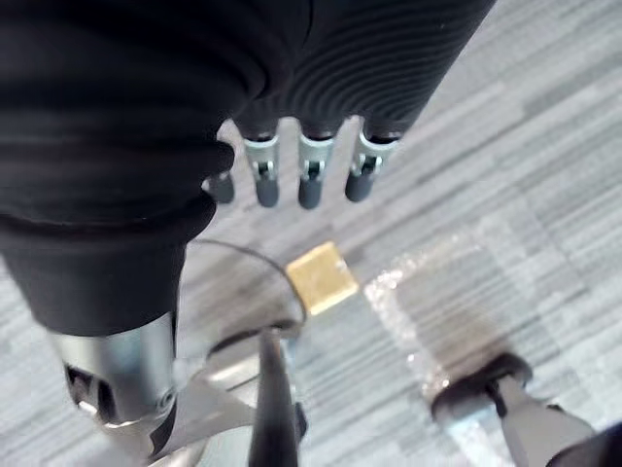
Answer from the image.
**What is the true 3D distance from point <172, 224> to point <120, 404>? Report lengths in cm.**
About 13.6 cm, straight-line.

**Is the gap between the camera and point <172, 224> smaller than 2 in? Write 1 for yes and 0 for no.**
0

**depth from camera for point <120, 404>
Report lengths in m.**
Around 0.148 m.

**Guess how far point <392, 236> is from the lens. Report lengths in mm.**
The depth is 572 mm.

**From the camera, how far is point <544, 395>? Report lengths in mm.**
Estimated at 529 mm.

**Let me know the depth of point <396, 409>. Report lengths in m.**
I'd say 0.557 m.

